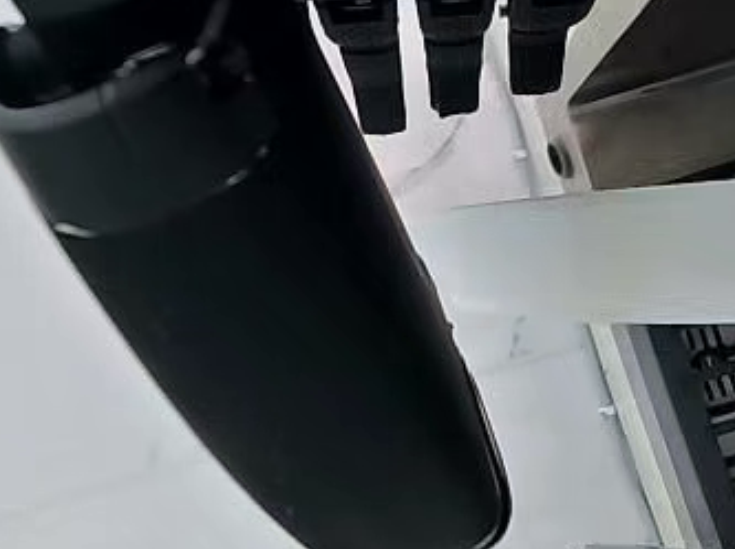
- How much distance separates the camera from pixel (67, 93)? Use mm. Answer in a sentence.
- Pixel (67, 93) appears at a camera distance of 54 mm.
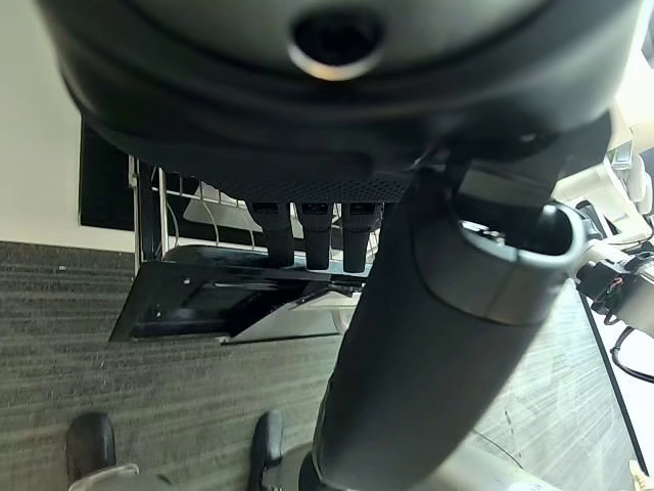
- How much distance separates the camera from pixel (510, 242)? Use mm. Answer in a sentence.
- Pixel (510, 242) appears at a camera distance of 63 mm.
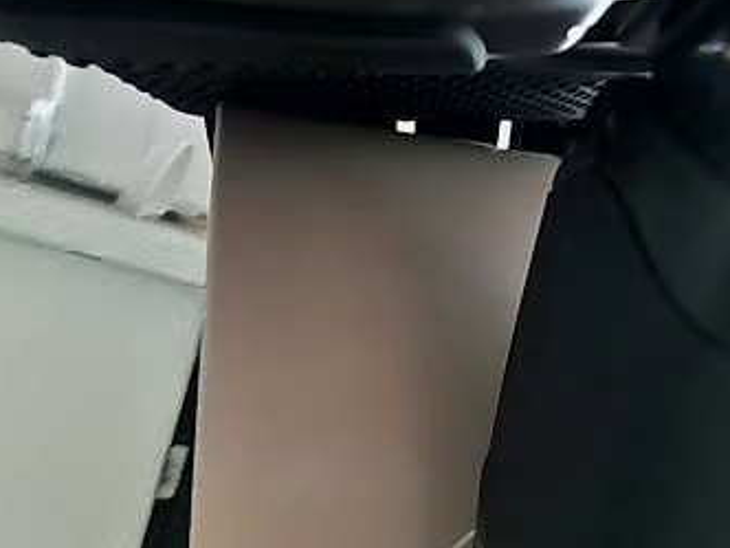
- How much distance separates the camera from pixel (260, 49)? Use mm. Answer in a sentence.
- Pixel (260, 49) appears at a camera distance of 66 mm.
